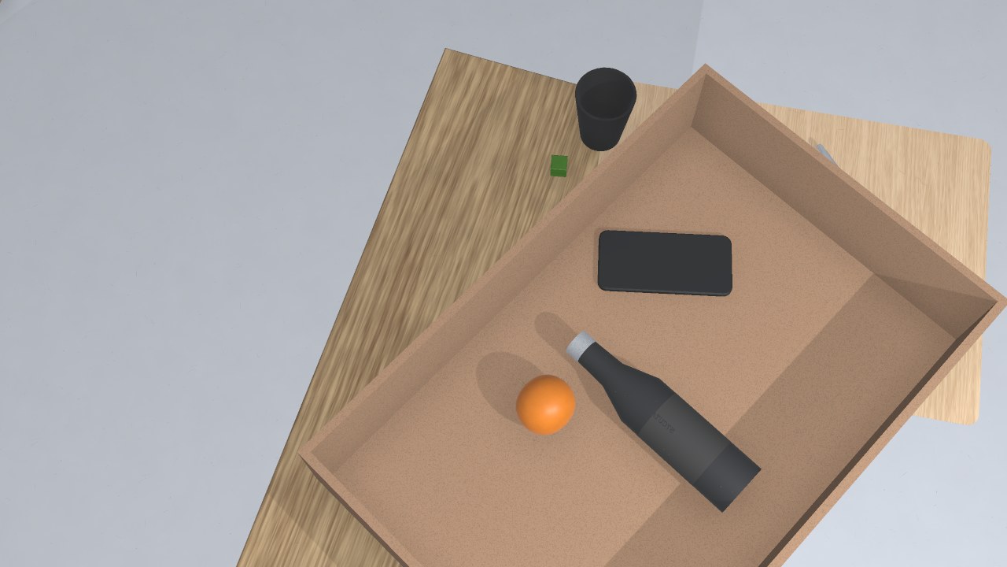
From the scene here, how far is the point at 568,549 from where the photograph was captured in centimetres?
118.3

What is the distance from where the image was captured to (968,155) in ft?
4.426

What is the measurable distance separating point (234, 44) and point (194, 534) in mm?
965

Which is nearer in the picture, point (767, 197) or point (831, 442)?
point (831, 442)

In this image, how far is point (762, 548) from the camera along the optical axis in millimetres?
1181

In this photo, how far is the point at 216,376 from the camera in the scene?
6.697 ft

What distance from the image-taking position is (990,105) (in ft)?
7.317

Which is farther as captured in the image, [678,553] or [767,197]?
[767,197]

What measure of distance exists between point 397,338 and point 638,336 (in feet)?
0.869

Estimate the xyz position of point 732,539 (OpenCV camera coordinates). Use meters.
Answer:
(0.236, 0.262, 1.185)

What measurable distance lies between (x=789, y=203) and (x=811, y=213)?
3.1 centimetres

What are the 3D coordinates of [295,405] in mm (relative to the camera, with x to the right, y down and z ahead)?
(-365, 213, 2020)

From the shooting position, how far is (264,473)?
197.6 centimetres

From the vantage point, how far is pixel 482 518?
1.195 meters

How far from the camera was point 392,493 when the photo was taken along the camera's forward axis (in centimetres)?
120.5

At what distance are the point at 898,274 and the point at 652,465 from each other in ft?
1.122

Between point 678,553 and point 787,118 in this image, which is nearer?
point 678,553
